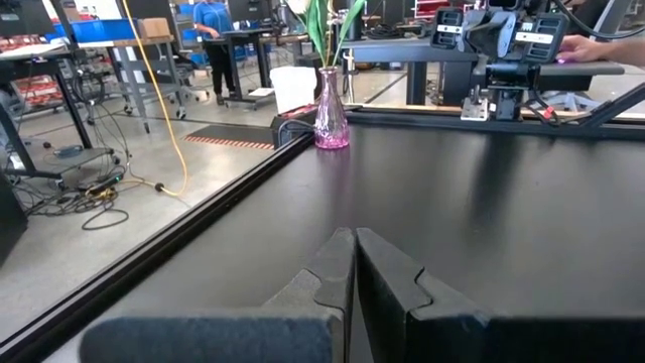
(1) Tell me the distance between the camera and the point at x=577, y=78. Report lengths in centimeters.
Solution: About 87.1 cm
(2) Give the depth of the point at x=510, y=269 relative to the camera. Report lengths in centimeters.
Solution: About 31.3 cm
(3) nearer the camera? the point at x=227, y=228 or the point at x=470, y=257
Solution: The point at x=470, y=257
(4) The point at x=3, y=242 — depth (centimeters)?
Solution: About 176.7 cm
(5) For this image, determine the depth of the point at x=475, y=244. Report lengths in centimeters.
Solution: About 35.1 cm
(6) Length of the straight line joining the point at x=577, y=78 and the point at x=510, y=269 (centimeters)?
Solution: About 83.7 cm
